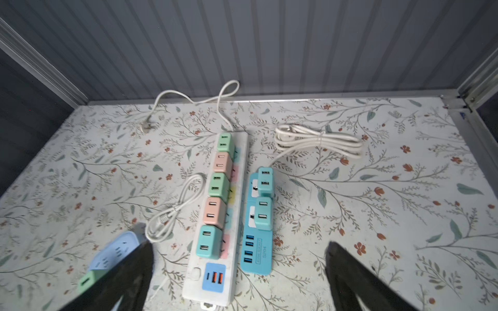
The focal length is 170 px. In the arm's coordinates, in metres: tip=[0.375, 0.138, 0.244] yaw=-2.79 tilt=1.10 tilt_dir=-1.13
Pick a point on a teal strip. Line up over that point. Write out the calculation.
Teal strip: pixel (257, 253)
Going straight down, the gripper lands at: (262, 272)
Offset right in the image: about -0.006 m
Offset up in the image: about 0.024 m
Image right, in the arm's axes = (cos(yaw), sin(yaw)) = (cos(-2.79), sin(-2.79)) = (-0.939, -0.344)
Image up, in the arm's axes = (-sin(yaw), cos(yaw)) = (0.344, -0.939)
Move = offset right * image right + offset up * image up = -0.006 * (-0.939, -0.344) + 0.024 * (0.344, -0.939) = (0.014, -0.020) m
New position = tip + move = (0.375, 0.138) + (0.014, -0.020) = (0.389, 0.118) m
Distance to move = sqrt(0.014^2 + (-0.020)^2) = 0.024 m
Lined up before the move (within 0.02 m)? 0.024 >= 0.02, so no
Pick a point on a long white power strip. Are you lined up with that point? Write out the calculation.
Long white power strip: pixel (192, 285)
Going straight down, the gripper lands at: (262, 272)
Offset right in the image: about -0.110 m
Offset up in the image: about -0.015 m
Image right, in the arm's axes = (cos(yaw), sin(yaw)) = (cos(-2.79), sin(-2.79)) = (-0.939, -0.344)
Image up, in the arm's axes = (-sin(yaw), cos(yaw)) = (0.344, -0.939)
Move = offset right * image right + offset up * image up = -0.110 * (-0.939, -0.344) + (-0.015) * (0.344, -0.939) = (0.098, 0.052) m
New position = tip + move = (0.375, 0.138) + (0.098, 0.052) = (0.473, 0.190) m
Distance to move = sqrt(0.098^2 + 0.052^2) = 0.111 m
Lined up (within 0.02 m)? 0.111 >= 0.02, so no
